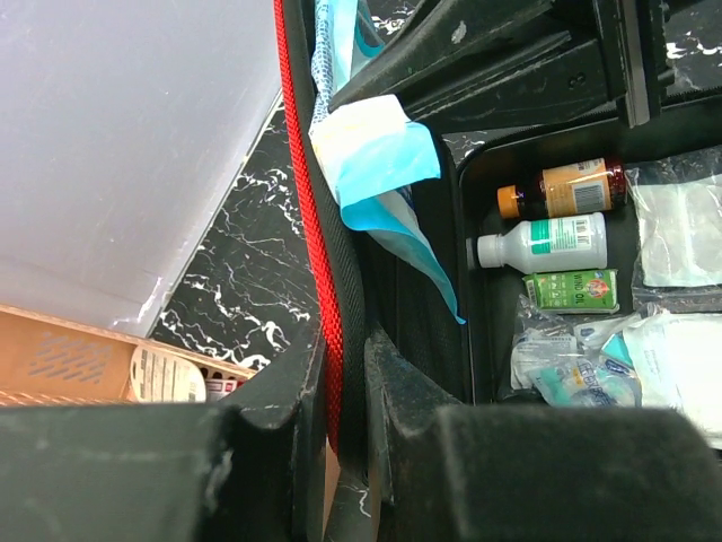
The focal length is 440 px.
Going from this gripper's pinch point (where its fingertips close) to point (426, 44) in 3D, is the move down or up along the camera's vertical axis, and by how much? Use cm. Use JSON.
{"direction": "up", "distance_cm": 8.5}

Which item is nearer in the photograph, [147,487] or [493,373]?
[147,487]

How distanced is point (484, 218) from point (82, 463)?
1.346 ft

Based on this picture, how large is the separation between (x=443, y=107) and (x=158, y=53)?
0.503 meters

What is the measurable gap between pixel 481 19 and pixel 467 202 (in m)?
0.273

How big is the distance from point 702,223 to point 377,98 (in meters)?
0.328

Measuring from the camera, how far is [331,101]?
0.476 ft

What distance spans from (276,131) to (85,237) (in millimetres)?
280

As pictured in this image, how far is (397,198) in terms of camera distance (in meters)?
0.143

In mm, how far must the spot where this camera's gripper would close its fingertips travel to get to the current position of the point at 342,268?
31

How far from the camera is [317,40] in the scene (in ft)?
0.515

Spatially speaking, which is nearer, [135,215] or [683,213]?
[683,213]

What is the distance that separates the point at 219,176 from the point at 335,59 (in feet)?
1.674

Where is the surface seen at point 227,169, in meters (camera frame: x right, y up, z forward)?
(-0.179, 0.148, 0.629)

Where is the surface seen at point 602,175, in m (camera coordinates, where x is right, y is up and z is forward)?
(0.201, 0.079, 0.352)

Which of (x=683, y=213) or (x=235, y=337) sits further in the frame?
(x=235, y=337)

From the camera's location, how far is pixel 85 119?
0.481 meters

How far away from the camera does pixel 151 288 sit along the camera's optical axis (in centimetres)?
61.1

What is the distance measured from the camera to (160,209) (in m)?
0.583

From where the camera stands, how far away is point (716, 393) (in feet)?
0.946

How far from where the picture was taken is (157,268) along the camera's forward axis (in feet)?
1.992

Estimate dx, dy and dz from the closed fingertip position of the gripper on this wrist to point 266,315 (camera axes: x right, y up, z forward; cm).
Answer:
(-9.9, -3.0, 37.1)

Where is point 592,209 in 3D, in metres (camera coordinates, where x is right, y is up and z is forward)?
(0.198, 0.053, 0.363)

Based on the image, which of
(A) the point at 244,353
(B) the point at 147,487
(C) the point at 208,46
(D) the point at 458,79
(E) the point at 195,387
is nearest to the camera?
(B) the point at 147,487

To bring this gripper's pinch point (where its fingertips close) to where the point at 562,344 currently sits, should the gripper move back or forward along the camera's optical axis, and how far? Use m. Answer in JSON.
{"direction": "forward", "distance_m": 0.195}

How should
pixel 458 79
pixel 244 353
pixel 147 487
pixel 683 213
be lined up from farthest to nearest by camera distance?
pixel 244 353
pixel 683 213
pixel 458 79
pixel 147 487

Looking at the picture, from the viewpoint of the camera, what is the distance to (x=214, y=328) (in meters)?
0.550
